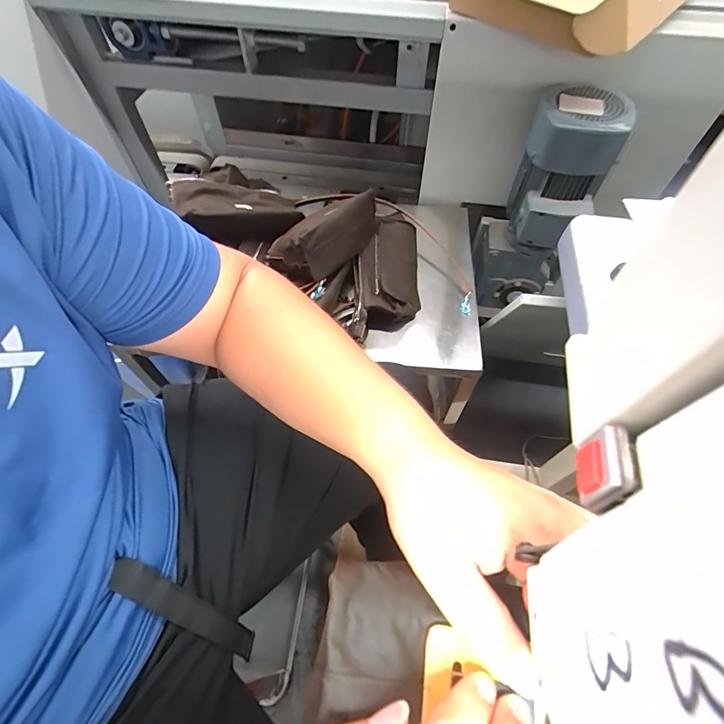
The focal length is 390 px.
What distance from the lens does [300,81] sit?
0.86m

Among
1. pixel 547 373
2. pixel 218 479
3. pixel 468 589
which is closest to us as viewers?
pixel 468 589

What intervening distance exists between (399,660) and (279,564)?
0.31 meters

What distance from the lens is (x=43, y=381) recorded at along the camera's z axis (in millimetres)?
225

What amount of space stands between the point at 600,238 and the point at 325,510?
567mm

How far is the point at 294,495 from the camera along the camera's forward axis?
18.68 inches

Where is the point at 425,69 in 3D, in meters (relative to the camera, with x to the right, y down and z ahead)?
(0.126, -0.577, 0.777)

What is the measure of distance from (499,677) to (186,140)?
1654mm

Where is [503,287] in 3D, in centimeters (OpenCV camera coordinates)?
(34.1, -18.0, 95.0)

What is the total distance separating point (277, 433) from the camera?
446 millimetres

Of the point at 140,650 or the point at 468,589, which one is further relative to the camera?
the point at 140,650

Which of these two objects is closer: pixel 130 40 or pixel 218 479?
pixel 218 479

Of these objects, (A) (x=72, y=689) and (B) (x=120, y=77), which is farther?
(B) (x=120, y=77)

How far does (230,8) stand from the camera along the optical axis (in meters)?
0.76

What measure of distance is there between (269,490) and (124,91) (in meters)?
1.01

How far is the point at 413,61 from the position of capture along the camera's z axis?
775 millimetres

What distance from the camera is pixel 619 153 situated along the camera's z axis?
61.4cm

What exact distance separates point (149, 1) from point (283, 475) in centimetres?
94.0

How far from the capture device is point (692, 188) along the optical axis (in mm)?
461

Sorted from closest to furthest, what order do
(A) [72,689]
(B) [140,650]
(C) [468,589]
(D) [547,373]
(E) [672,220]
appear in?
(C) [468,589] < (A) [72,689] < (B) [140,650] < (E) [672,220] < (D) [547,373]

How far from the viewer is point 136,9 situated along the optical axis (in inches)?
30.37

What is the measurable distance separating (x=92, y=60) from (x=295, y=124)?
2.516ft

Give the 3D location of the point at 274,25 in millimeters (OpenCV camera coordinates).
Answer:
(-173, -664, 776)
